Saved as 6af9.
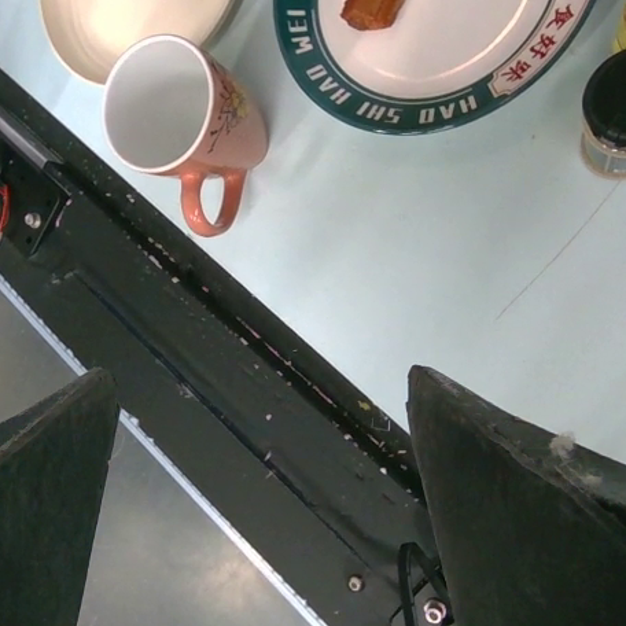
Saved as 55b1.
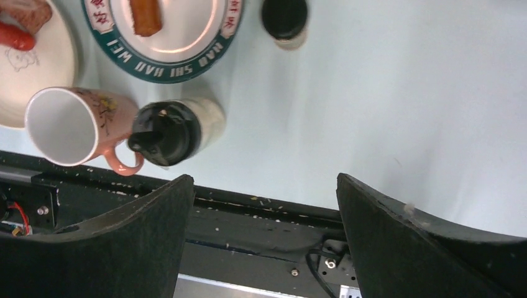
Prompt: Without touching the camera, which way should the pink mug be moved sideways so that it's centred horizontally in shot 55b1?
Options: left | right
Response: right

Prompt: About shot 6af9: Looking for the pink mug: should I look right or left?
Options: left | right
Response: left

